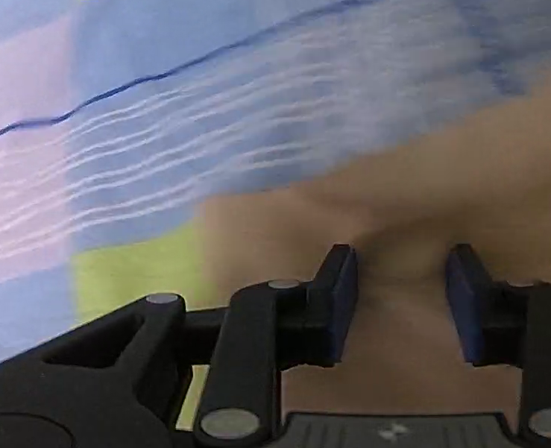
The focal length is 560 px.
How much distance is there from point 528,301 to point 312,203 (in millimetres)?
91

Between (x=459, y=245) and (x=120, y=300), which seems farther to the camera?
(x=120, y=300)

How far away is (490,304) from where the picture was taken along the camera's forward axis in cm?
9.7

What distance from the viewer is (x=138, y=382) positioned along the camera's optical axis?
76 millimetres

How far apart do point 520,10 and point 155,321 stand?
0.579 feet

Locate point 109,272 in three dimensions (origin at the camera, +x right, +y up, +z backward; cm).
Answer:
(-5.8, -1.8, -18.6)

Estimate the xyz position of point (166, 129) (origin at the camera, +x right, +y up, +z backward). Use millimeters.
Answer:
(-42, 35, -207)

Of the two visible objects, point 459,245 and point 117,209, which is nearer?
point 459,245

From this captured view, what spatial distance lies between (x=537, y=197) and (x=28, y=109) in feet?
0.715

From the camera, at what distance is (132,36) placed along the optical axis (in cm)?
24.1

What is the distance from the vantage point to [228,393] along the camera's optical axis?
0.073m

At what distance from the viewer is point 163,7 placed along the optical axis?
0.807 ft

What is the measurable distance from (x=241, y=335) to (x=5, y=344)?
0.139 metres

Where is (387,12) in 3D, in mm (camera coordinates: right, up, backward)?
(43, 83, -203)

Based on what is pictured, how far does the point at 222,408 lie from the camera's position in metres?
0.071

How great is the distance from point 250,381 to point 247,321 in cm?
1.7

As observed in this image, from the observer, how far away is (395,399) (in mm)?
140

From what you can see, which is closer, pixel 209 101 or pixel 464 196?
pixel 464 196

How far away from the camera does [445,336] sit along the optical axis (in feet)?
0.467

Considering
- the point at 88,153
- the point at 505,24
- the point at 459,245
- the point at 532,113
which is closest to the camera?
the point at 459,245

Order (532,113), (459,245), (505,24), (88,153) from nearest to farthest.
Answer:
1. (459,245)
2. (532,113)
3. (505,24)
4. (88,153)

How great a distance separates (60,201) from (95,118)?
0.129ft

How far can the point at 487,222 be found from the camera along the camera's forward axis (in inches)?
5.99
